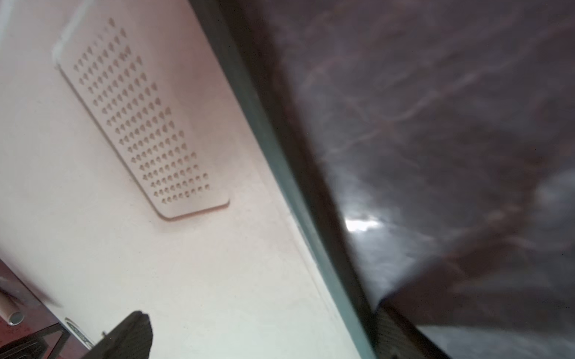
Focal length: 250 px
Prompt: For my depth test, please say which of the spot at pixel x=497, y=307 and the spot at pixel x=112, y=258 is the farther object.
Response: The spot at pixel x=112, y=258.

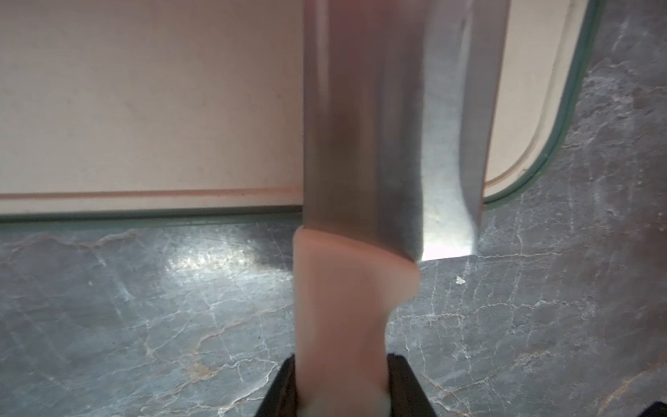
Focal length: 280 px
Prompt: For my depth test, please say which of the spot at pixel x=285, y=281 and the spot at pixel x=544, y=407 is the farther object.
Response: The spot at pixel x=544, y=407.

